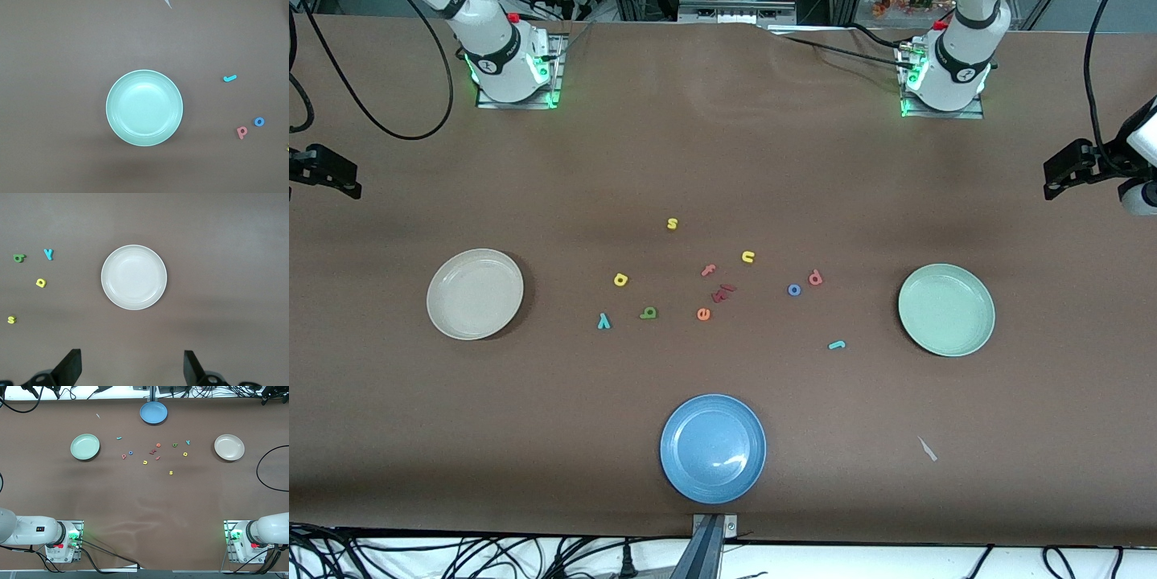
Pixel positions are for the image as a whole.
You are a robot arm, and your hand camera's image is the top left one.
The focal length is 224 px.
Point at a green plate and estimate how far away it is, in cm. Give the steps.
Position in the image: (144, 108)
Edges: (105, 107), (183, 107)
Apparent size = 183 − 105 = 78 px
True size ≈ 19.9 cm
Depth = focal length × true size / apparent size = 224 × 19.9 / 78 = 57.1 cm
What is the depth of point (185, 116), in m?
0.601
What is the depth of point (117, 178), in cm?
63.2
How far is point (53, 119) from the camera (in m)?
0.608
